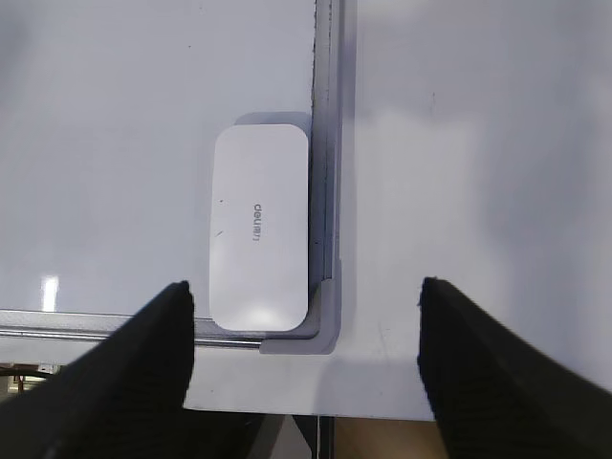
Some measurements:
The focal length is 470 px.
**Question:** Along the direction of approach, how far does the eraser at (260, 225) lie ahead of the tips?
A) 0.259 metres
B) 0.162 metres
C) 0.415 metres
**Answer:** B)

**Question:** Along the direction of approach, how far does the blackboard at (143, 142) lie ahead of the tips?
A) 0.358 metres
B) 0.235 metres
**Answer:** B)

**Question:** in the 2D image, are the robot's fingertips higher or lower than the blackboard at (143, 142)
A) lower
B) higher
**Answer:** A)

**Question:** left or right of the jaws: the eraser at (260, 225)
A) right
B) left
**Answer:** B)

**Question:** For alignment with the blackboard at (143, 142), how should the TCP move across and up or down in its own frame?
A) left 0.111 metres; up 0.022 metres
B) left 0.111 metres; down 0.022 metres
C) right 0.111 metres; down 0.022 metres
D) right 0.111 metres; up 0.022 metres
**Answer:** B)

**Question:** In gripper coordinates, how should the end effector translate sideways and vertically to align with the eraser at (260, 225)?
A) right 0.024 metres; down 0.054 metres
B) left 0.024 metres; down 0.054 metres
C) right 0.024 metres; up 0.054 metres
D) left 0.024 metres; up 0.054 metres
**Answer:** B)

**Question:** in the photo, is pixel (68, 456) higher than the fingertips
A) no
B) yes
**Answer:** A)

